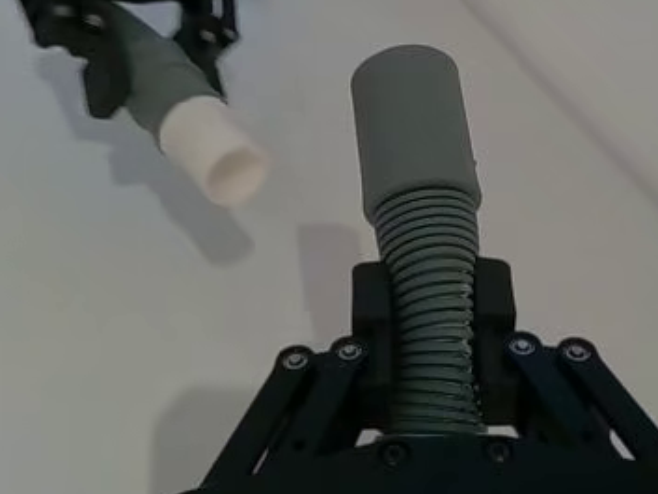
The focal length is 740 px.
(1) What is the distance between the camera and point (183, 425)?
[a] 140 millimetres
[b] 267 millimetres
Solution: [b] 267 millimetres
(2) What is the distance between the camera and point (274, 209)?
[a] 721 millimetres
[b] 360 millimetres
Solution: [b] 360 millimetres
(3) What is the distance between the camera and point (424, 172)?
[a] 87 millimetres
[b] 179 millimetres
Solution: [b] 179 millimetres
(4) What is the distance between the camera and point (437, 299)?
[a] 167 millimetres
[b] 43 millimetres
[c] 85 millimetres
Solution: [a] 167 millimetres
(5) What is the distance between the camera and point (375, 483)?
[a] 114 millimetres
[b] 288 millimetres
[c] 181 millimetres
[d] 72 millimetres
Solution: [a] 114 millimetres
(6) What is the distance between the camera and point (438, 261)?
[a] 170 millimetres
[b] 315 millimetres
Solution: [a] 170 millimetres
